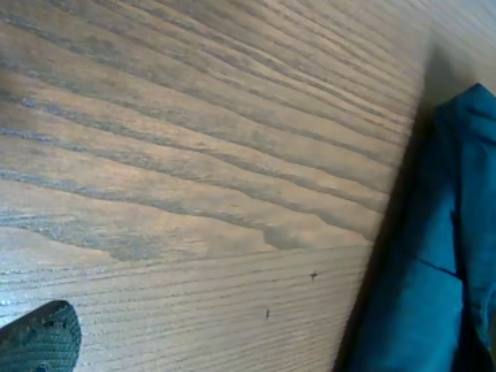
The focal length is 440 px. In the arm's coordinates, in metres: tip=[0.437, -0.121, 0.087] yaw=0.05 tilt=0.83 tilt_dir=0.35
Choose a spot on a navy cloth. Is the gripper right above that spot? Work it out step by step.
Navy cloth: at (453, 267)
Where the gripper would land: (95, 215)
Error right in the picture ≈ 0.208 m
Error up in the picture ≈ -0.078 m
Picture right, in the arm's axes = (cos(yaw), sin(yaw)) = (cos(0.05), sin(0.05)) = (0.999, 0.050)
Picture up, in the arm's axes = (-sin(yaw), cos(yaw)) = (-0.050, 0.999)
Move = error right · picture right + error up · picture up = 0.208 · (0.999, 0.050) + (-0.078) · (-0.050, 0.999) = (0.212, -0.068) m
Target = tip + move = (0.437, -0.121) + (0.212, -0.068) = (0.649, -0.189) m
Distance to move = √(0.212² + (-0.068)²) = 0.223 m
Lined up (within 0.02 m)? 0.223 ≥ 0.02, so no
